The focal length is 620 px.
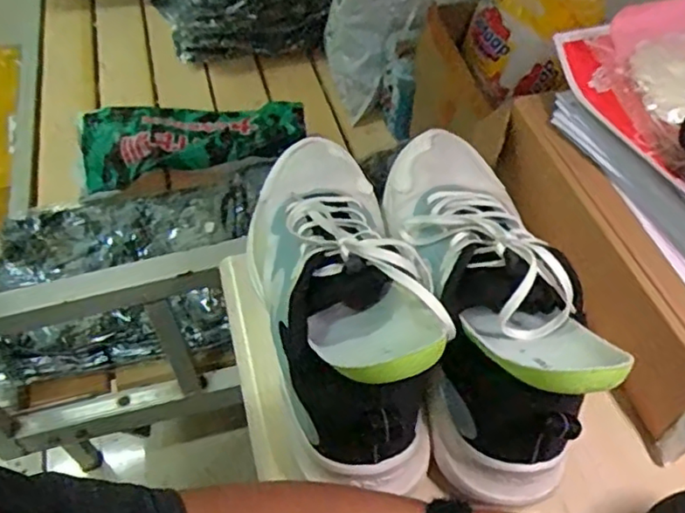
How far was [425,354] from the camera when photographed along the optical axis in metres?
0.281

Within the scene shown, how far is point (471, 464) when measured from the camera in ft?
1.166

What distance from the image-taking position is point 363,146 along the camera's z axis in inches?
43.71

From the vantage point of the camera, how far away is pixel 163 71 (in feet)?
3.944

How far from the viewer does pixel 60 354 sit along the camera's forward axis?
0.762 m

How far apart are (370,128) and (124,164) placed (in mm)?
425

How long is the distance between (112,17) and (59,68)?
0.214 metres

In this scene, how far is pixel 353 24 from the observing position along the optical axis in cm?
106.9

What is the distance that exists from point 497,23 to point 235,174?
0.433 metres

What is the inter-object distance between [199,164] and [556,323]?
2.360ft

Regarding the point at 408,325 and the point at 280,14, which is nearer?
the point at 408,325

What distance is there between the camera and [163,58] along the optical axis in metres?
1.233

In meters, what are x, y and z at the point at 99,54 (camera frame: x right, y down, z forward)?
(-0.491, -0.408, 1.246)

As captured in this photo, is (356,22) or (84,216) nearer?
(84,216)

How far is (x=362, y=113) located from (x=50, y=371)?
659 millimetres

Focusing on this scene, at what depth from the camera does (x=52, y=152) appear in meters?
1.035

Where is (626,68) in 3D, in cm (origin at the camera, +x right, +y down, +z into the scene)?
(20.4, -13.6, 44.5)

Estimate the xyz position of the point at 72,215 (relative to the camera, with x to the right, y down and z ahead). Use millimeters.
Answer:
(-403, -61, 923)

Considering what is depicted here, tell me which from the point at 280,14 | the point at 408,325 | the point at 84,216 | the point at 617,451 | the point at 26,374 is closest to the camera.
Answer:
the point at 408,325

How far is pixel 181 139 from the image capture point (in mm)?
990

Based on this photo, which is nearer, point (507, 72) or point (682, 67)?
point (682, 67)

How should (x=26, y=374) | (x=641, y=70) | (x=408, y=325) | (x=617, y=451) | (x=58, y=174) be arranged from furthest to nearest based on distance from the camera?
1. (x=58, y=174)
2. (x=26, y=374)
3. (x=641, y=70)
4. (x=617, y=451)
5. (x=408, y=325)

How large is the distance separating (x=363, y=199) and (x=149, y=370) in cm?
45.8
